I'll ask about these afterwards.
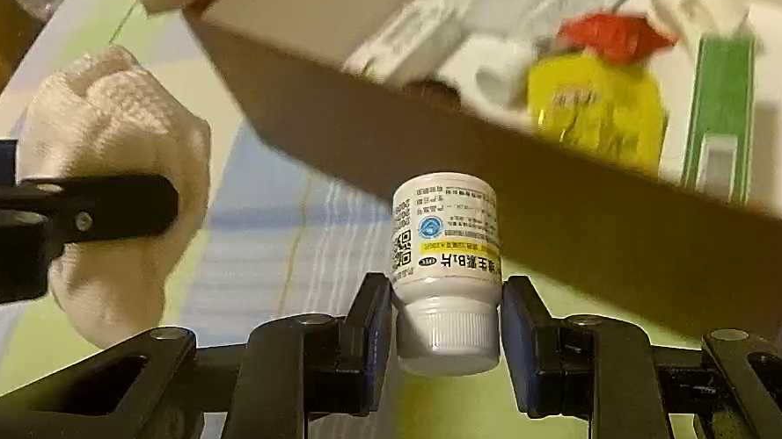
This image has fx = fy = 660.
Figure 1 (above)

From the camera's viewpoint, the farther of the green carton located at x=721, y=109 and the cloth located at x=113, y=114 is the green carton.
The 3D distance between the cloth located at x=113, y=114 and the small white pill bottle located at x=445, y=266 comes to 0.110 m.
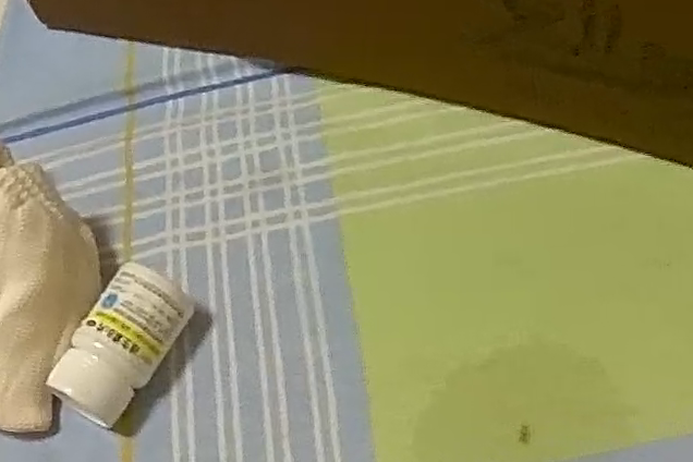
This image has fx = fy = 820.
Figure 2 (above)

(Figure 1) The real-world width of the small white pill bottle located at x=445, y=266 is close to 0.024 m.
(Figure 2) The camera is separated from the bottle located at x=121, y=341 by 0.241 m.
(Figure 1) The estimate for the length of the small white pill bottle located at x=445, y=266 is 0.045 m.
